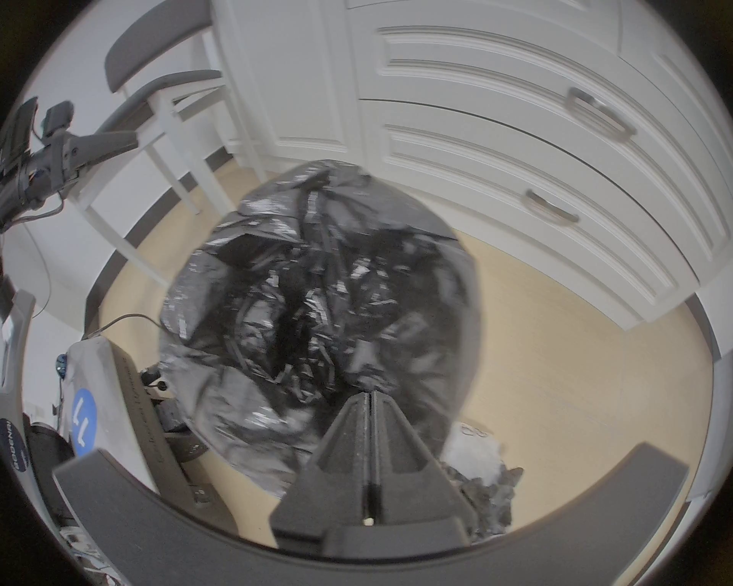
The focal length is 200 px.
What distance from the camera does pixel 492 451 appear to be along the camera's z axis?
23.4cm

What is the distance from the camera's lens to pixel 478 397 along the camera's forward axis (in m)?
0.281

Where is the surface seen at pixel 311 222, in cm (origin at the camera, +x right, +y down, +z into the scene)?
(-4.2, -5.5, 14.5)

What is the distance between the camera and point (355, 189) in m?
0.135

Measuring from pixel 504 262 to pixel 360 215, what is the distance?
0.409m

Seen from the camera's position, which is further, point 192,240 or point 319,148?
point 192,240

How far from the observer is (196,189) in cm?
76.0

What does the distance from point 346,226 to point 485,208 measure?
346 mm

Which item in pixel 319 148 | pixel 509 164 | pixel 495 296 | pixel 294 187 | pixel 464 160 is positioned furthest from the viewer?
pixel 319 148

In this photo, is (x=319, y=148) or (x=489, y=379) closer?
(x=489, y=379)

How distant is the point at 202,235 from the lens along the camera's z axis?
55.1 centimetres

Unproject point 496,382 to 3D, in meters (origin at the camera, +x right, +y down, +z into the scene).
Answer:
(0.226, 0.153, 0.287)

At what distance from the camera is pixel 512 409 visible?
0.260m

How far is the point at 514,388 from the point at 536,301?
0.193 m

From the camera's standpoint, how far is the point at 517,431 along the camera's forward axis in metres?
0.241

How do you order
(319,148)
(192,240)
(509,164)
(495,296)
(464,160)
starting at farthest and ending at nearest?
(192,240), (319,148), (495,296), (464,160), (509,164)

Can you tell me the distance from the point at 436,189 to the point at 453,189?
0.038 m

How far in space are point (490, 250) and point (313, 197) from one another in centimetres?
42.4

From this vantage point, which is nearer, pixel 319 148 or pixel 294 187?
pixel 294 187

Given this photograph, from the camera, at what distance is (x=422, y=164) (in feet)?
1.149

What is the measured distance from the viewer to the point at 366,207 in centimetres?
13.1

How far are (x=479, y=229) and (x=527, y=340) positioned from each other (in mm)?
256

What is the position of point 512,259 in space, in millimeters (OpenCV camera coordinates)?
(338, -78, 391)
